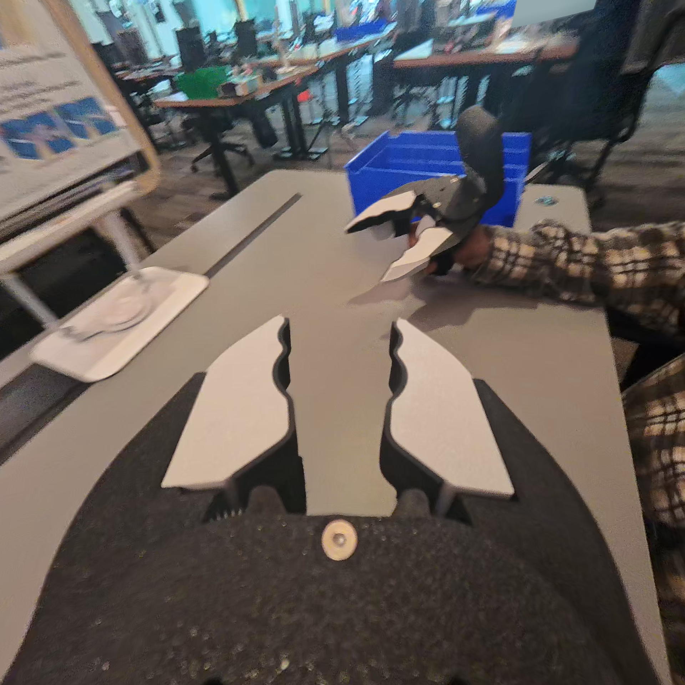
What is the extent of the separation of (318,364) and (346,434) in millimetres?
98

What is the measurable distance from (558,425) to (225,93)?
8.399 feet

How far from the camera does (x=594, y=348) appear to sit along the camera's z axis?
1.096 ft

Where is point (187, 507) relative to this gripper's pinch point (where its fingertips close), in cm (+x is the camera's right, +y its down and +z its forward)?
(-3.0, 4.3, -8.7)

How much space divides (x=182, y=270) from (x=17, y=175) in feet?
0.794

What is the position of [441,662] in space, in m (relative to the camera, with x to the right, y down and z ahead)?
(0.013, 0.042, 0.038)

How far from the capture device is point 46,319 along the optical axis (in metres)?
0.376

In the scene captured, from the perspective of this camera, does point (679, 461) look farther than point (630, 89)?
No

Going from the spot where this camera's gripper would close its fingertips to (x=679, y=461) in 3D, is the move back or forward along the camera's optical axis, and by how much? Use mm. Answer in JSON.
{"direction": "forward", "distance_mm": 114}

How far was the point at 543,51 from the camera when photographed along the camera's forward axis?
1183 millimetres

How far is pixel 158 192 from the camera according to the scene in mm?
2871

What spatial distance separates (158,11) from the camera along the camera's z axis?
461.1 cm

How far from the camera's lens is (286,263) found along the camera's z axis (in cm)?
51.0

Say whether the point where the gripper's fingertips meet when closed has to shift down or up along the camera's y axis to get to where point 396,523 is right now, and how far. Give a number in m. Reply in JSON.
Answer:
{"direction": "down", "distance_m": 0.043}

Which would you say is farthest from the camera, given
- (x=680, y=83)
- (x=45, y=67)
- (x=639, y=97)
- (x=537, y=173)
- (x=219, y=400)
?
(x=680, y=83)

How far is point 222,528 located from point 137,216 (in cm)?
328.8

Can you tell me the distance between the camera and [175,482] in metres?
0.061

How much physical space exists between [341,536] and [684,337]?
52.2 cm

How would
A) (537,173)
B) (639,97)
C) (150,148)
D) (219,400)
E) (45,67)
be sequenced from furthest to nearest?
(537,173) > (639,97) > (150,148) > (45,67) > (219,400)

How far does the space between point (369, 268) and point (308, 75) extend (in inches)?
117.65

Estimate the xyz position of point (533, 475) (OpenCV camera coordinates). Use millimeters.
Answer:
(43, 30, 65)

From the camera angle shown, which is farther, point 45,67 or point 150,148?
point 150,148

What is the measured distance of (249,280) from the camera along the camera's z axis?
487mm

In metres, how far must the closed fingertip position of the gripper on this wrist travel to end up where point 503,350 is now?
0.280

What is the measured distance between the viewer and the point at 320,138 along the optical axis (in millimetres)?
3507

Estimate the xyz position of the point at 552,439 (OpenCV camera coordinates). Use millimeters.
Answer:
(199, 92, 273)

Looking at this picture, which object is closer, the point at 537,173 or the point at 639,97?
the point at 639,97
